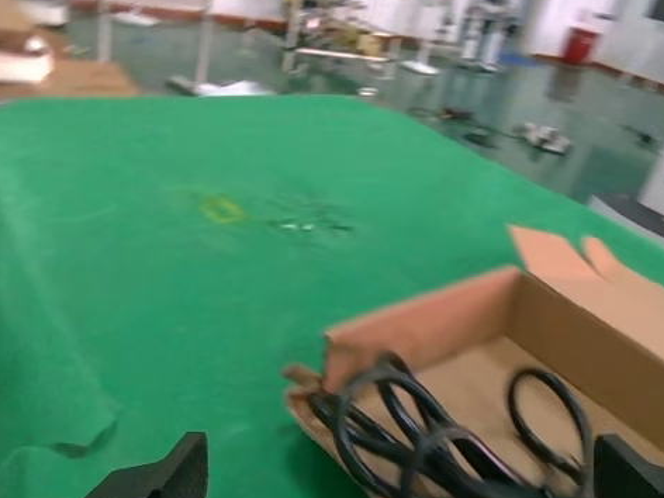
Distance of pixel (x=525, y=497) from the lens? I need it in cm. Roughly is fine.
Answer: about 24 cm
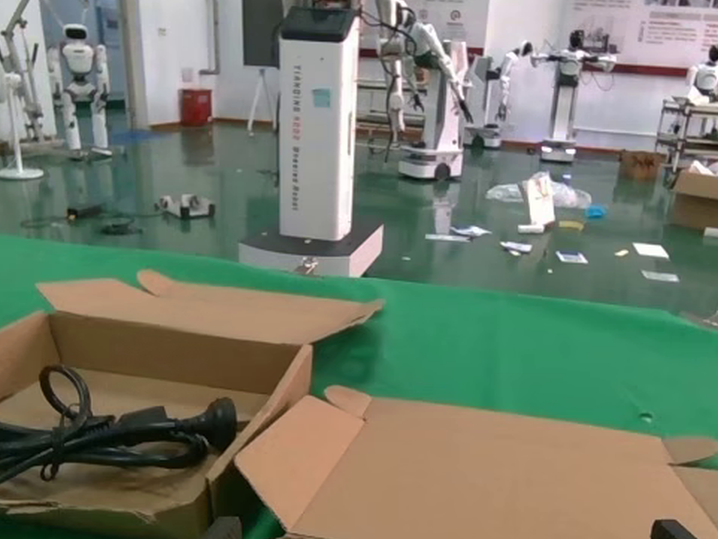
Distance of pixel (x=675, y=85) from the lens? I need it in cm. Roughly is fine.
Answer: about 625 cm
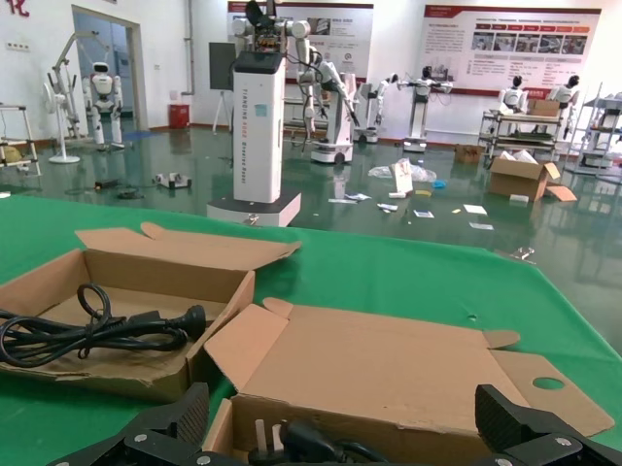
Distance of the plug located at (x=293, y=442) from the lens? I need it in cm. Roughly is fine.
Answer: about 25 cm
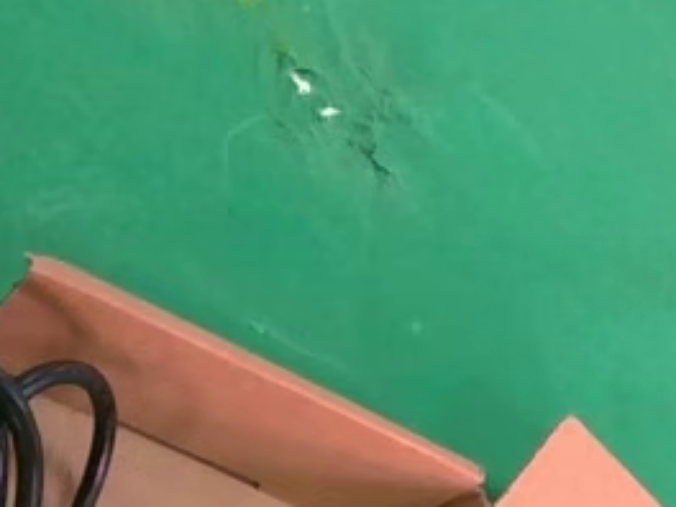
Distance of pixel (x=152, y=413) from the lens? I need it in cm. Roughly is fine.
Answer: about 31 cm
